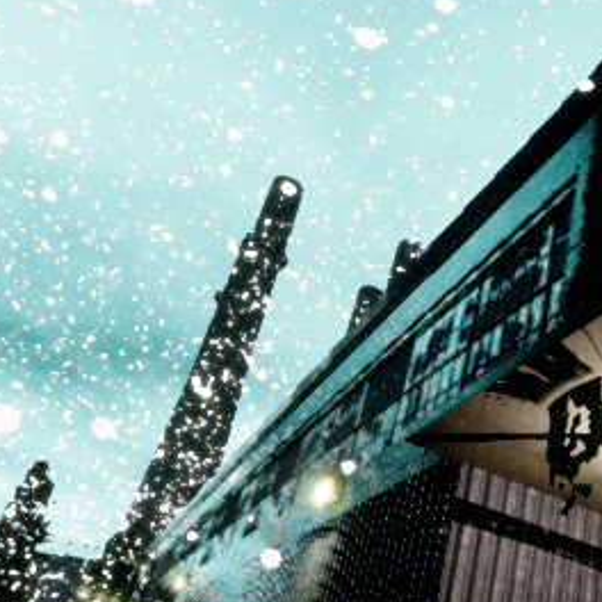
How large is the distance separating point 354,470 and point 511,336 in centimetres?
277

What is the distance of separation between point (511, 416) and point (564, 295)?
0.99 m

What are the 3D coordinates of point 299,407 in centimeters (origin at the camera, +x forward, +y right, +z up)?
(1177, 4, -173)

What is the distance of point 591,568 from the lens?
5.14 meters

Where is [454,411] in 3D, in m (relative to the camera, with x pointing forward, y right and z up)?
(4.53, 0.99, -0.71)

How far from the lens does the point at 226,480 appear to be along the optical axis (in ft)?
52.7

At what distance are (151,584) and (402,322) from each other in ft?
60.4

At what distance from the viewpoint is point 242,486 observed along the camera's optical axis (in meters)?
14.5

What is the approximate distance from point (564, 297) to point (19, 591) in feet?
234

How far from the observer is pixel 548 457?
3.92 meters

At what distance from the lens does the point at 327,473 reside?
30.3 ft

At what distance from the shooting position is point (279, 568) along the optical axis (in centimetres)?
897

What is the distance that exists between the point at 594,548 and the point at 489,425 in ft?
5.55

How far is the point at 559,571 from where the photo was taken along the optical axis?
16.6 feet

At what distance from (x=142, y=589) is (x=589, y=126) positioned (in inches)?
884

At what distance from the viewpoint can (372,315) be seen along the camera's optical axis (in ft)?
29.8

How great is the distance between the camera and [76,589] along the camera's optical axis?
65.1m

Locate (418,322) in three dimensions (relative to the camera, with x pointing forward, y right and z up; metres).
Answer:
(7.80, 1.28, -0.25)
